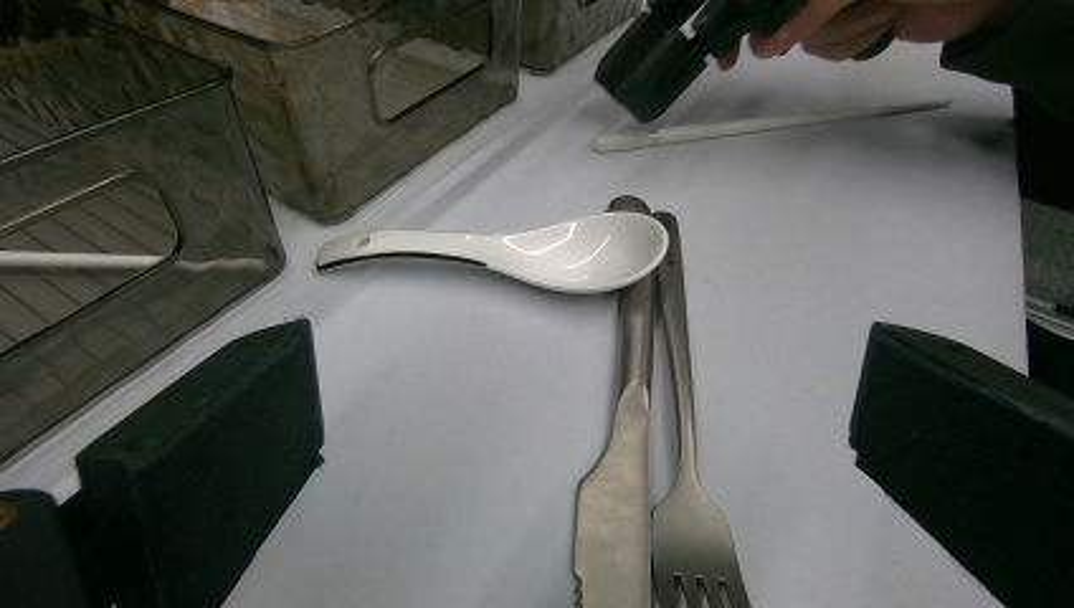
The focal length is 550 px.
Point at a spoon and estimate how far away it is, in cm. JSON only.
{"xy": [591, 254], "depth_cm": 22.3}
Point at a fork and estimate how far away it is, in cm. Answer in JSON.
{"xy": [695, 561], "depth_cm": 14.4}
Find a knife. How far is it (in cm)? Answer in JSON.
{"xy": [614, 563], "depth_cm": 14.6}
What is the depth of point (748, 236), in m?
0.244
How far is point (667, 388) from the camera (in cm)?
18.7
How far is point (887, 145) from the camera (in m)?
0.307
